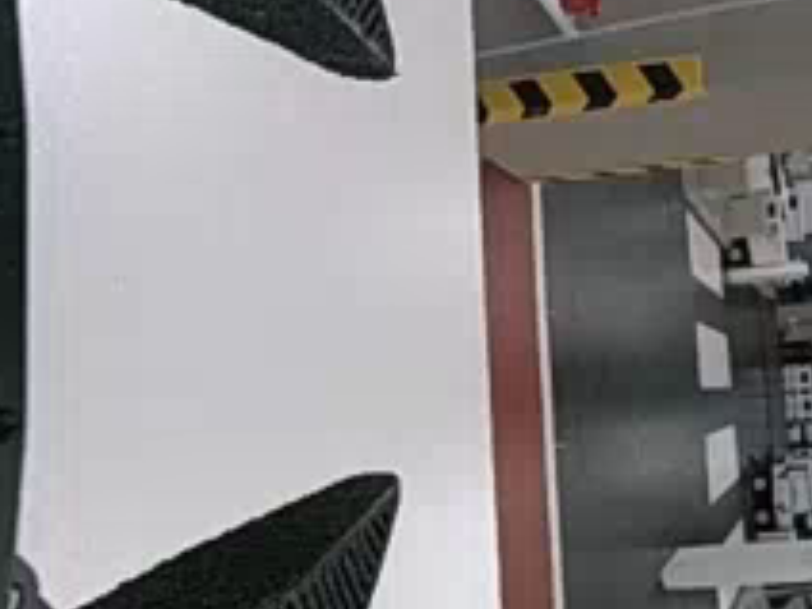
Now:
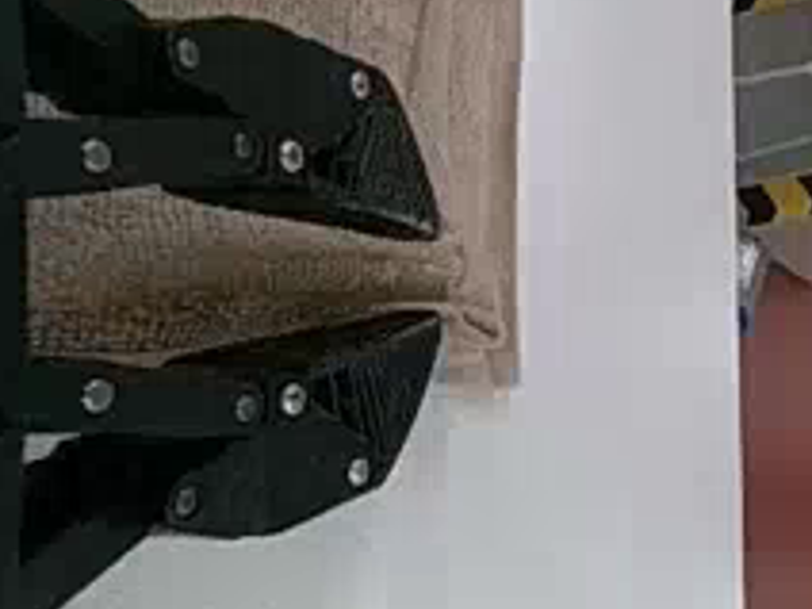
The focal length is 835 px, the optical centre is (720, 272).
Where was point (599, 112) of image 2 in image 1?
[396, 122]
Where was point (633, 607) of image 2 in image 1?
[430, 421]
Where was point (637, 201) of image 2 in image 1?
[420, 176]
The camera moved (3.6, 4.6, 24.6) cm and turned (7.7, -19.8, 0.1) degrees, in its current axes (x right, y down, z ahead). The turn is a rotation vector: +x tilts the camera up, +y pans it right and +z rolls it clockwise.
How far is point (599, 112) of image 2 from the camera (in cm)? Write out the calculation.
In image 1: (396, 122)
Lens distortion: small
With the camera's turn undone = (396, 122) rotated by (-7.7, 19.8, -0.1) degrees = (702, 243)
Shift in y = 243 - 112 = 131 px
Pixels from centre = 243 - 272 = -29 px
Depth = (focal length * move down - pixels from centre * move ahead) / shift = (835 * 4.6 - (-29) * 24.6) / 131 = (3841 - (-713.4)) / 131 = 4554.4 / 131 = 34.8 cm
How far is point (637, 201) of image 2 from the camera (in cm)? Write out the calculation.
In image 1: (420, 176)
Lens distortion: small
With the camera's turn undone = (420, 176) rotated by (-7.7, 19.8, -0.1) degrees = (722, 292)
Shift in y = 292 - 201 = 91 px
Pixels from centre = 292 - 272 = 20 px
Depth = (focal length * move down - pixels from centre * move ahead) / shift = (835 * 4.6 - 20 * 24.6) / 91 = (3841 - 492) / 91 = 3349 / 91 = 36.8 cm
